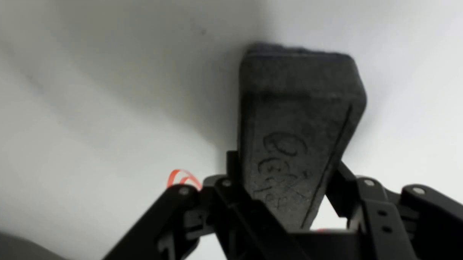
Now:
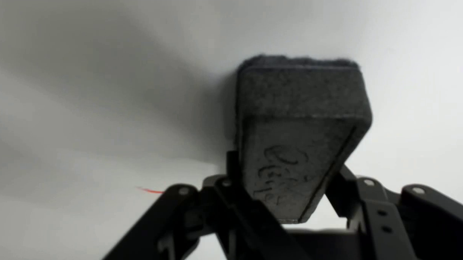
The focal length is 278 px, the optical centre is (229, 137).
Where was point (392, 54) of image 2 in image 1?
hidden
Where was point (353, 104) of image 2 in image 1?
moved
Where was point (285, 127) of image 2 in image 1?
moved
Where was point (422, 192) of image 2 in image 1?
on the gripper
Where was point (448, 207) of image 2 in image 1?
on the gripper
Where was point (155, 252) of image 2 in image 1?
on the gripper
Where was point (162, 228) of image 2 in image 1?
on the gripper
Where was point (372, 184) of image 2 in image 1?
on the gripper
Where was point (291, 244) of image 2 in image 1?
on the gripper
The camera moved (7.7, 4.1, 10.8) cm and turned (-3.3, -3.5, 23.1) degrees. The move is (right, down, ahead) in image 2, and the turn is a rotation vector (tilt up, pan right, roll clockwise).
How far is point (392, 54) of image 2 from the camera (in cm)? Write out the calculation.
Match in image 1: hidden, so can't triangulate
Depth by eye ≈ 11.6 cm
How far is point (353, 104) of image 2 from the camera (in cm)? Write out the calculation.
Match in image 1: it moved, so can't triangulate
Depth by eye ≈ 10.2 cm
